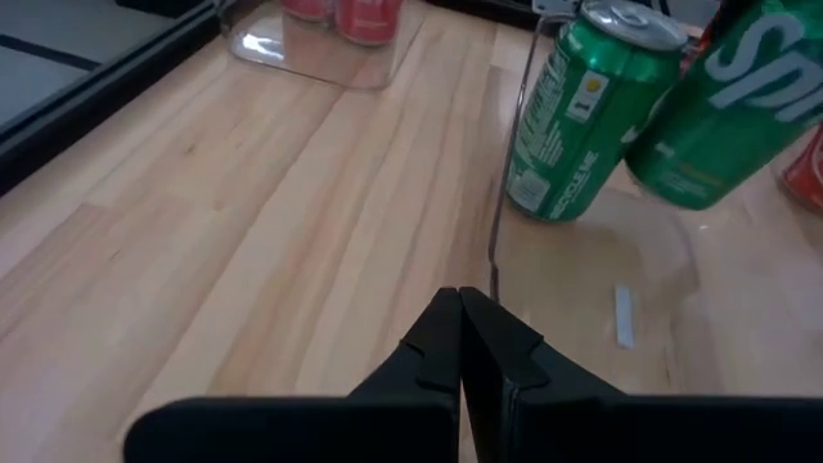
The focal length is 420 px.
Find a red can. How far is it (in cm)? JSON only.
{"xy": [367, 27], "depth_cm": 37.1}
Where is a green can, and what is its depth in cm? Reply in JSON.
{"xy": [610, 71], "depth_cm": 20.3}
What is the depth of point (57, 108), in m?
0.26
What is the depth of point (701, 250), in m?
0.30
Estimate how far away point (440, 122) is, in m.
0.34
